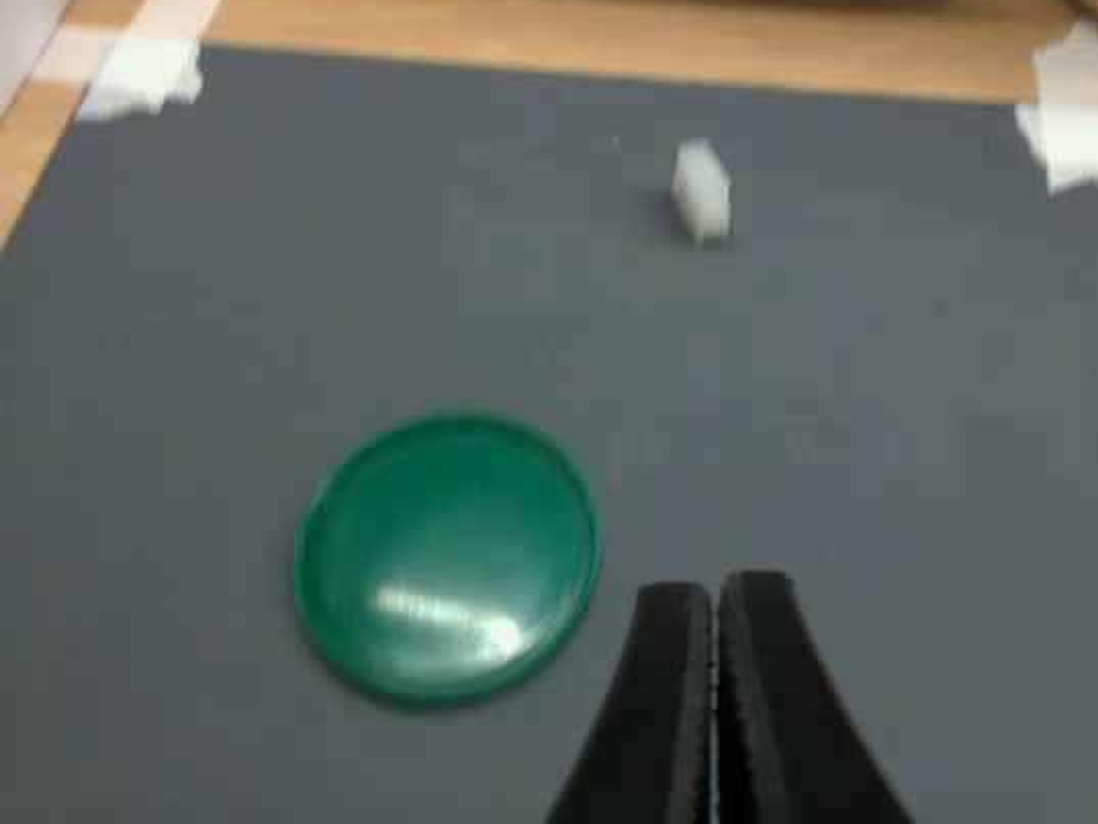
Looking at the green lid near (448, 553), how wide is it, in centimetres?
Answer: I'd say 9 cm.
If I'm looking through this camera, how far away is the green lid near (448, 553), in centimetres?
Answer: Its depth is about 36 cm.
